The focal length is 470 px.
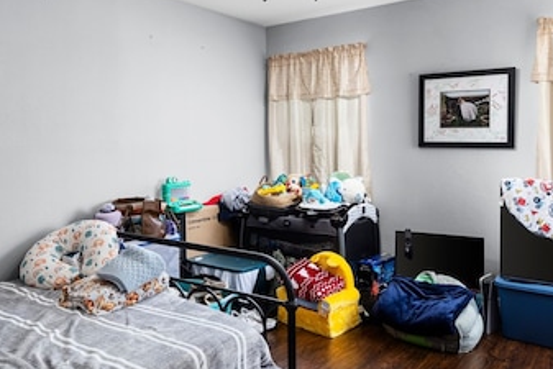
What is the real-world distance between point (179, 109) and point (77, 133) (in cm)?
98

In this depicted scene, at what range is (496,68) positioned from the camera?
3651 millimetres

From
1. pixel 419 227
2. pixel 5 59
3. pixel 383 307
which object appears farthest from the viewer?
pixel 419 227

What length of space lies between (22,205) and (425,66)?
10.6 ft

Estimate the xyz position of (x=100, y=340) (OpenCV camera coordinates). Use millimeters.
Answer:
(-746, 653, 2049)

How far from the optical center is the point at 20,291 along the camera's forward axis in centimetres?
266

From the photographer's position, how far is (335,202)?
400cm

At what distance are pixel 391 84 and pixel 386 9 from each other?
67 cm

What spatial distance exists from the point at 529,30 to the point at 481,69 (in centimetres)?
42

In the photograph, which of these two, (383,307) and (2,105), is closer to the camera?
(2,105)

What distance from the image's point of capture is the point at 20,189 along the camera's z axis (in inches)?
115

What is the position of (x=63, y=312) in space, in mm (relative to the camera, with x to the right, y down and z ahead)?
(-1058, 625, 2377)

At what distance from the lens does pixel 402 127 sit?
414 cm

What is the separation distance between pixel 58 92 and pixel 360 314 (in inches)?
106

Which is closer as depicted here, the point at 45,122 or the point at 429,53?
the point at 45,122

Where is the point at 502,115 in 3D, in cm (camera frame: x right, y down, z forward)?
(173, -54, 365)

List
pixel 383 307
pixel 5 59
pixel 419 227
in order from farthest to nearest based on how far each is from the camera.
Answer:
pixel 419 227 > pixel 383 307 > pixel 5 59

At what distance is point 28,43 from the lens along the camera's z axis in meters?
2.88

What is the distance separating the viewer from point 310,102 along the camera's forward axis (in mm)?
4616

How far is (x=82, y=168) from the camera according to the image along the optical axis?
3.26 metres

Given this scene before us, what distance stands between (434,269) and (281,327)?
129 cm

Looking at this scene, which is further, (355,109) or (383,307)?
(355,109)

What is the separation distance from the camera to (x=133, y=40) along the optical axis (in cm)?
352
